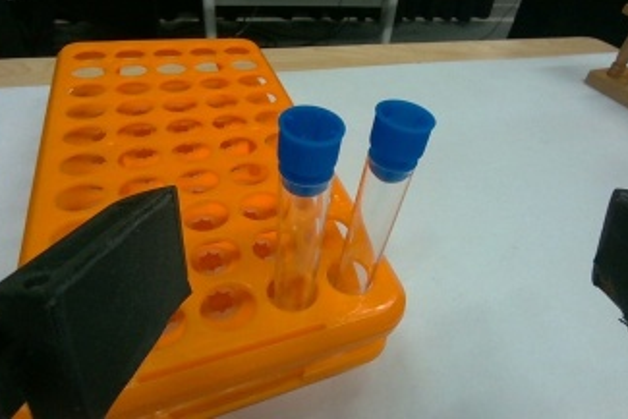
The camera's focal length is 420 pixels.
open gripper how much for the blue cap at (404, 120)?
1.4 centimeters

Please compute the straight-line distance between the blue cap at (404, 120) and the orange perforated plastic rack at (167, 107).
17.0 centimeters

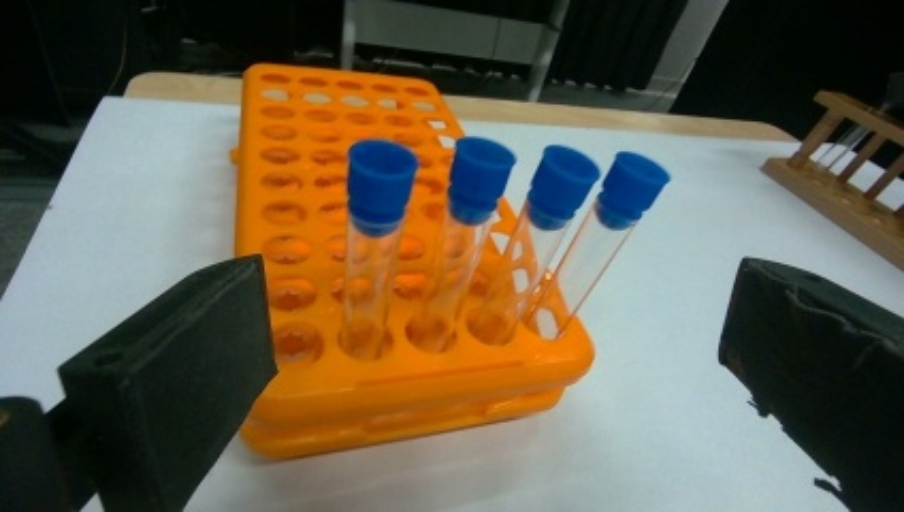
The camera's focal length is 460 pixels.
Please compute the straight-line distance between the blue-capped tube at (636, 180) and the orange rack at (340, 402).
10.8 centimeters

